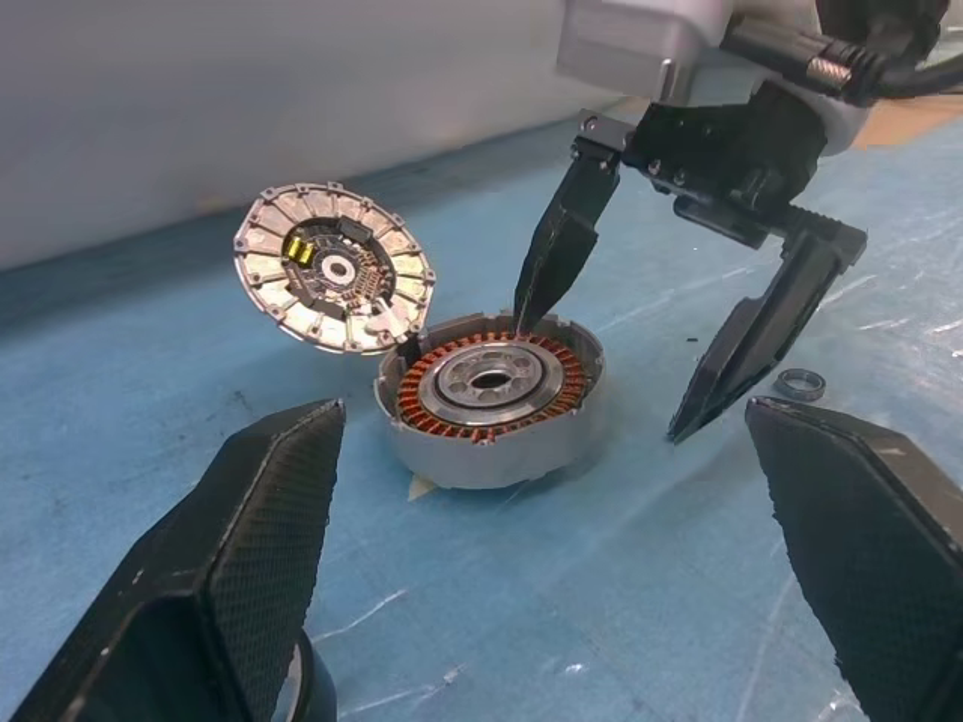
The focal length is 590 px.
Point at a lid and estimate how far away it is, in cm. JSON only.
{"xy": [328, 263], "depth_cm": 27.1}
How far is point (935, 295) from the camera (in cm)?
33.8
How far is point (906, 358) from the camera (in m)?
0.288
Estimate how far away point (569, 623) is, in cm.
18.5
